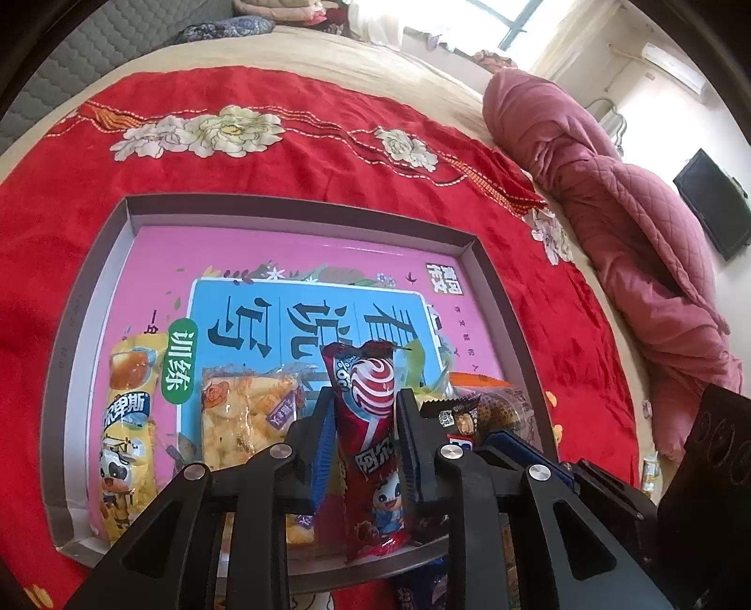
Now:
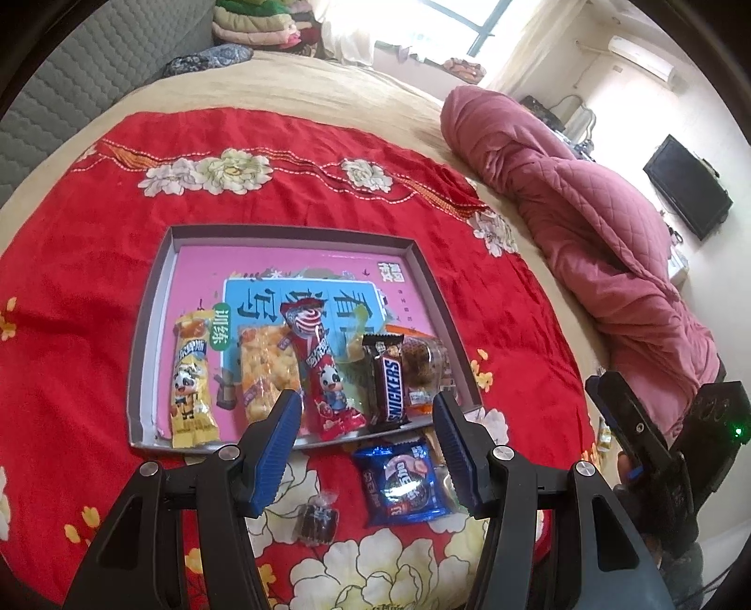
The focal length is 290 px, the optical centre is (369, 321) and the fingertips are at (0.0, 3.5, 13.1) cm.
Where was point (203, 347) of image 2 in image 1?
[144, 405]
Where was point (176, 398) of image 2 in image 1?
[104, 492]
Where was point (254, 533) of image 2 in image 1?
out of view
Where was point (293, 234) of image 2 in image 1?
[305, 213]
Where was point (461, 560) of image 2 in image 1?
out of view
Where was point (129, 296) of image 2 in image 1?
[57, 301]
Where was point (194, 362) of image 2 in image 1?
[126, 436]
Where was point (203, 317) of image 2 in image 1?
[149, 348]
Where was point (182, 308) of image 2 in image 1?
[127, 324]
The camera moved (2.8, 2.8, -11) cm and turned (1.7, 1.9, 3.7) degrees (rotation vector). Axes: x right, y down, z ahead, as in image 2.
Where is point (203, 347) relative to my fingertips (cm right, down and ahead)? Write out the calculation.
Same point in image 1: (144, 405)
Lens distortion: too large to triangulate
Depth: about 20.7 cm
Right of the camera: about -13.4 cm
Down from the camera: about 2.1 cm
From the fingertips = (right, down, depth) - fingertips = (-13.4, 2.1, 20.7) - (0.0, 3.5, 13.1) = (-13.4, -1.4, 7.6) cm
Between the fingers? no
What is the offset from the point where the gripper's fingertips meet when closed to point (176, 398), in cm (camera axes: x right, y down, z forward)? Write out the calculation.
Same point in image 1: (104, 492)
Lens distortion: too large to triangulate
Depth: about 17.2 cm
Right of the camera: about -14.0 cm
Down from the camera: about 5.6 cm
From the fingertips = (right, down, depth) - fingertips = (-14.0, 5.6, 17.2) - (0.0, 3.5, 13.1) = (-14.0, 2.1, 4.1) cm
Between the fingers? no
